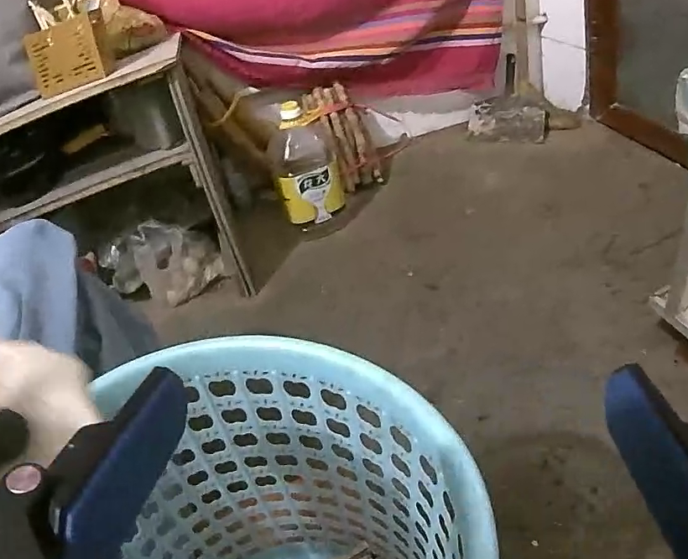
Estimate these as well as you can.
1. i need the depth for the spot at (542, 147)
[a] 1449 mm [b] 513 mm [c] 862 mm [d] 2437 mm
a
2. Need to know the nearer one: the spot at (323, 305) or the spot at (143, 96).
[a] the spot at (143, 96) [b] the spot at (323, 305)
a
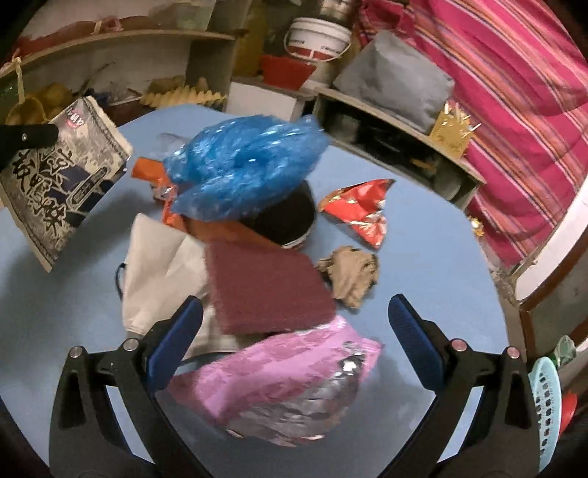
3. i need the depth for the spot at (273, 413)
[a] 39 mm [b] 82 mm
b
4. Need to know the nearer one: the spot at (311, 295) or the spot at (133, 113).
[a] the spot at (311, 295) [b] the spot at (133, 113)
a
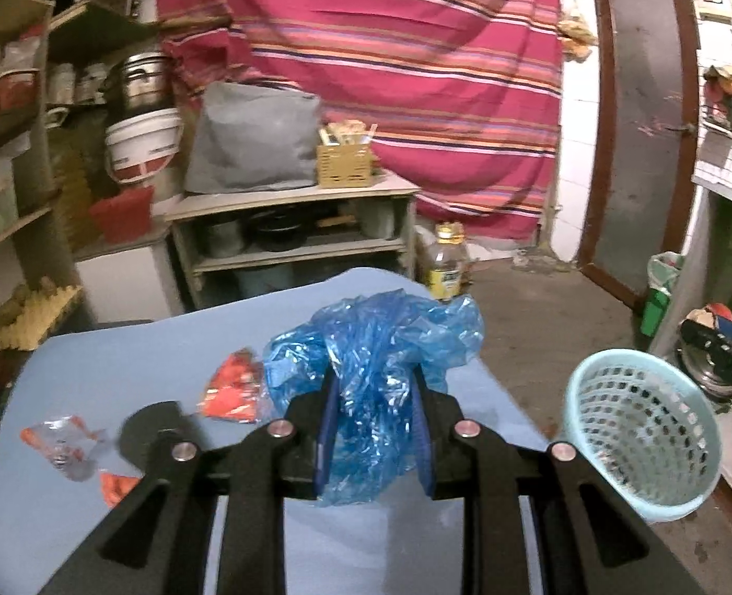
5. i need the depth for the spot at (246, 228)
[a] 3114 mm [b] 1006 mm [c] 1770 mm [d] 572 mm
b
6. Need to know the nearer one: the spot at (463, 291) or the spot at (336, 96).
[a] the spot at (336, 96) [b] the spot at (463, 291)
a
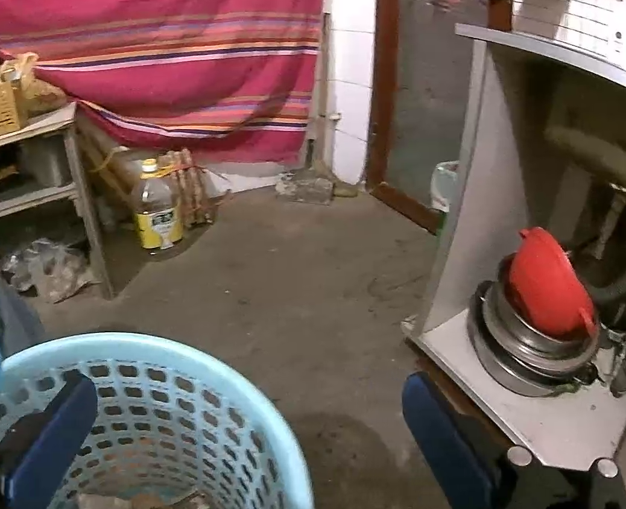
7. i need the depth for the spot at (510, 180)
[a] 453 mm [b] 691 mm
b
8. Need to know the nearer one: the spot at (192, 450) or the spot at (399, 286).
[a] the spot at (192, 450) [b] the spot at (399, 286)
a
